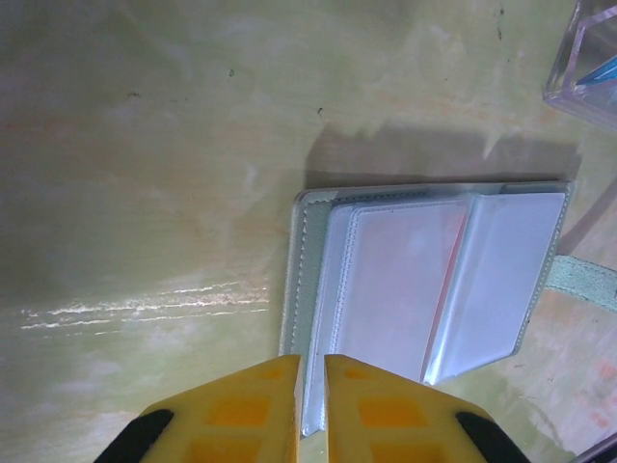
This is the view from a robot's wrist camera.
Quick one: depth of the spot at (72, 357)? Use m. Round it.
about 0.10 m

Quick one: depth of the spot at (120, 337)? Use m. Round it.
about 0.11 m

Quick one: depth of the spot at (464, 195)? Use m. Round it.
about 0.15 m

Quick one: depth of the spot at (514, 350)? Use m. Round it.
about 0.21 m

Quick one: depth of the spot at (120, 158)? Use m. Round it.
about 0.09 m

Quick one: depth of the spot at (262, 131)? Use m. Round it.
about 0.11 m

